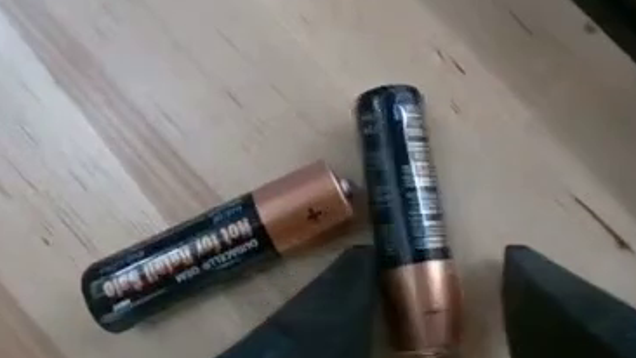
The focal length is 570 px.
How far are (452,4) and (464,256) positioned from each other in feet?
0.16

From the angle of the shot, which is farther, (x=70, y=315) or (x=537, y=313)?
(x=70, y=315)

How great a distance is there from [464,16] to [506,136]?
0.03 metres

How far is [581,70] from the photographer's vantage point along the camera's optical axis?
10.3cm

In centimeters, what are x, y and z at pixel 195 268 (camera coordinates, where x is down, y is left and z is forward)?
(1.5, 2.0, 9.9)

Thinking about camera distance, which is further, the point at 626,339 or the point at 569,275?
the point at 569,275

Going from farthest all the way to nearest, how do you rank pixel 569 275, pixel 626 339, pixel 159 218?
1. pixel 159 218
2. pixel 569 275
3. pixel 626 339

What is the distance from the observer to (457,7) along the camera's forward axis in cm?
10.8

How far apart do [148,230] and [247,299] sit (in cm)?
2.2

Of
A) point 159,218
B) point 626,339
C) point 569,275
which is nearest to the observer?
point 626,339

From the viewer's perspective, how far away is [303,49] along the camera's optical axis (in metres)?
0.11

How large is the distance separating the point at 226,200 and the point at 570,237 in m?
0.06

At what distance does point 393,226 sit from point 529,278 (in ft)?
0.08

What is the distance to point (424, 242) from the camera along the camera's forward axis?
0.09m

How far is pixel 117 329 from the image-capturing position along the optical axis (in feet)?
0.33

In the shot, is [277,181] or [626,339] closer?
[626,339]

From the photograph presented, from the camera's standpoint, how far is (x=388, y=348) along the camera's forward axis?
3.87 inches

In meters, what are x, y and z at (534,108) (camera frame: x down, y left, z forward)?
(-0.013, -0.041, 0.103)

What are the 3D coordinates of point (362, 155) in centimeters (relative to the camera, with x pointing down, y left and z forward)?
(-0.4, -0.8, 10.1)

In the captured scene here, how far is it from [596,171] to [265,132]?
0.204 ft

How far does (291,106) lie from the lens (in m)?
0.11

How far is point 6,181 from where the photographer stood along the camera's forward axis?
11.1cm

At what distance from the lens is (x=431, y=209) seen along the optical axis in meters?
0.10
